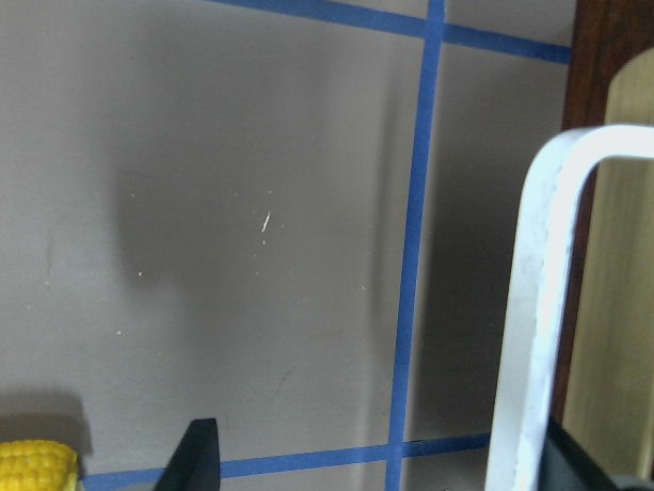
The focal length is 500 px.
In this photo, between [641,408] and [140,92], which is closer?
[641,408]

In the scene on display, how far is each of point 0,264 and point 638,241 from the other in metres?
0.26

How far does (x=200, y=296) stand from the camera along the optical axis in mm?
258

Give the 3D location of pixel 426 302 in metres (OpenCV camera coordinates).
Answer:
(0.060, 0.034, 0.299)

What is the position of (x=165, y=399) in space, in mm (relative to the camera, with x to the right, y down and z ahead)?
(-85, 81, 264)

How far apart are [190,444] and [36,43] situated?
0.612ft

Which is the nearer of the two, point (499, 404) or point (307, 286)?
point (499, 404)

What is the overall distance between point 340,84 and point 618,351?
175 mm

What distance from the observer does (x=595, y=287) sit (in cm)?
17.8

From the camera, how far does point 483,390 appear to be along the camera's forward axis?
12.84 inches

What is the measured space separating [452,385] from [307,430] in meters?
0.10

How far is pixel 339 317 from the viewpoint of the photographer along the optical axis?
0.28 meters

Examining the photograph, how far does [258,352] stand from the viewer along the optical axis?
0.900ft

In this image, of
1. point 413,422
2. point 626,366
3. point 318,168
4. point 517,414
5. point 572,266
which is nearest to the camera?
point 517,414

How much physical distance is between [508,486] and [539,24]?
0.822ft

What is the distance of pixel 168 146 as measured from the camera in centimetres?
23.9

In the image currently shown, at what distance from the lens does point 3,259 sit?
227mm

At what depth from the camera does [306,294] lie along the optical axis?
27.6cm

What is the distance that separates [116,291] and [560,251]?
0.20m

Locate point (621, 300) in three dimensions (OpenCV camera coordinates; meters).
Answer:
(0.100, 0.019, 0.168)

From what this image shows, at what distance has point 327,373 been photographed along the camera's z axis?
29.0 cm

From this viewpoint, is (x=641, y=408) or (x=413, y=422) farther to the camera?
(x=413, y=422)

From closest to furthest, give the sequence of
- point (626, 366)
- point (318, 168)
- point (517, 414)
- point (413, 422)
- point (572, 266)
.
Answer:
point (517, 414) → point (626, 366) → point (572, 266) → point (318, 168) → point (413, 422)
